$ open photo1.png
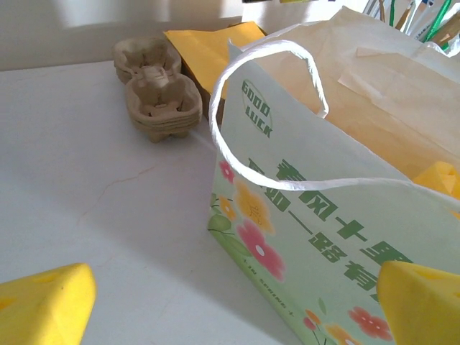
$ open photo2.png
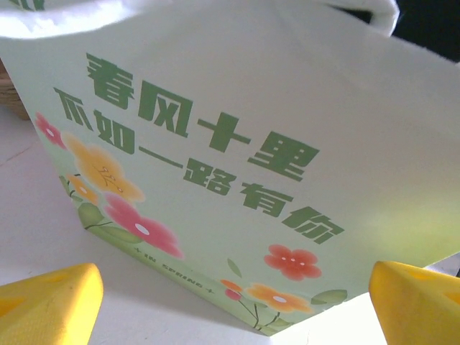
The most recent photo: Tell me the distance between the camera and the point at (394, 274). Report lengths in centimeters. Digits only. 8.1
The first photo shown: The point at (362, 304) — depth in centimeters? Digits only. 18.2
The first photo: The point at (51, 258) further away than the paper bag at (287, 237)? Yep.
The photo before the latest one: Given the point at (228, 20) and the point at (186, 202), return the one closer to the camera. point at (186, 202)
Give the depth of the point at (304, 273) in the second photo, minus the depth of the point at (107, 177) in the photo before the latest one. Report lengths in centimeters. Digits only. -24.8
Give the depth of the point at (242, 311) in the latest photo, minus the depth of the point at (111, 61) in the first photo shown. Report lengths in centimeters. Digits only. -35.5
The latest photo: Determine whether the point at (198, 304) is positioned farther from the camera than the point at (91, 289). Yep.
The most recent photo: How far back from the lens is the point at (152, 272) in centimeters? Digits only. 26.4
